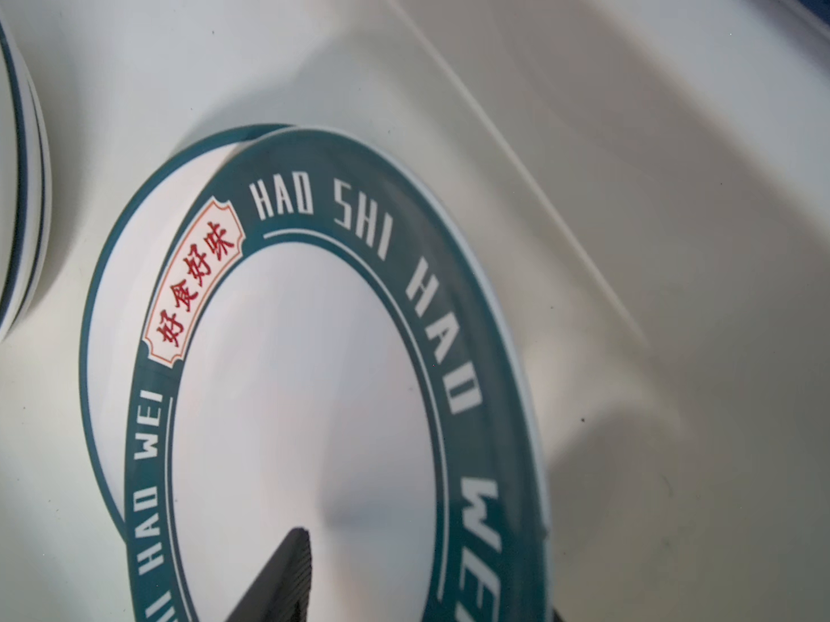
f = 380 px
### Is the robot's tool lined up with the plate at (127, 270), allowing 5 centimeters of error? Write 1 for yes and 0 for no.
0

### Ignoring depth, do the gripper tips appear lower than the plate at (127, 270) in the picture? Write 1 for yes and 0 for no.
1

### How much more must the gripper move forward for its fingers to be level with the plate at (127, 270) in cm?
9.7 centimeters

